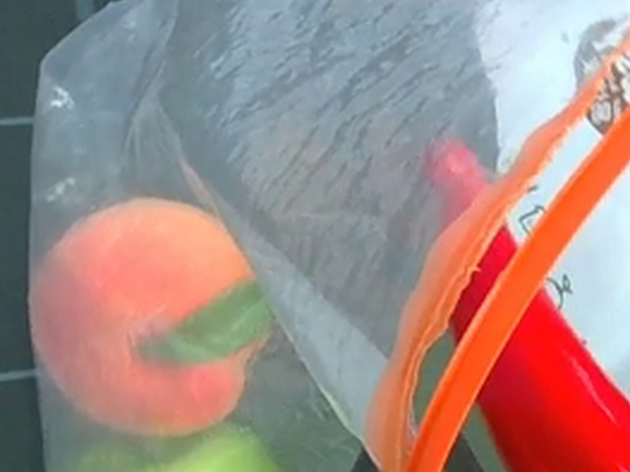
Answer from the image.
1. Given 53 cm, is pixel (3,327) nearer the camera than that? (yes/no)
Yes.
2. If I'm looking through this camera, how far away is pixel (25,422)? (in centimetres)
37.2
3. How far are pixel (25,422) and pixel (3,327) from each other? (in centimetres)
3.9
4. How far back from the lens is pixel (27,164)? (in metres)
0.410
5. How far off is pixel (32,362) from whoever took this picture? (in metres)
0.381
